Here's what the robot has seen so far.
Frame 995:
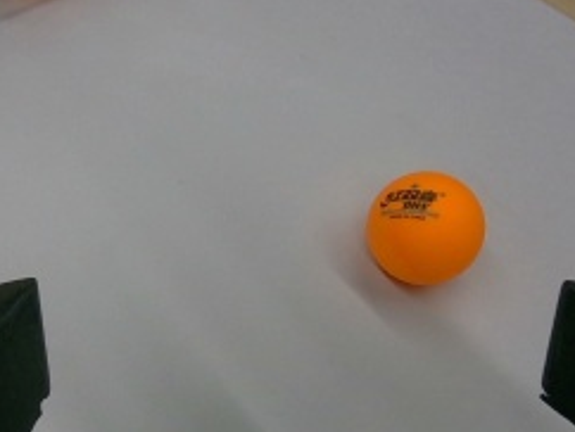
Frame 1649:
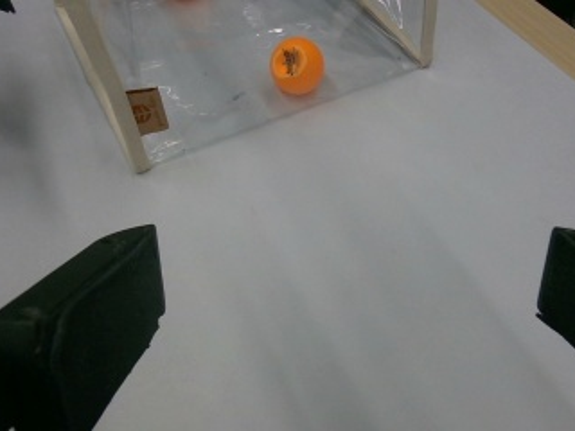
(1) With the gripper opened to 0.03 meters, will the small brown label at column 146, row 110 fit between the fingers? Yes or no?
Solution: Yes
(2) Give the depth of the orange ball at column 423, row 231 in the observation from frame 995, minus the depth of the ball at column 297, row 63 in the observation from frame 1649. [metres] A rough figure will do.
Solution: -0.11 meters
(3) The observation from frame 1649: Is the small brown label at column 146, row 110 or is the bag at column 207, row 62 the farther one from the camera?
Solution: The bag
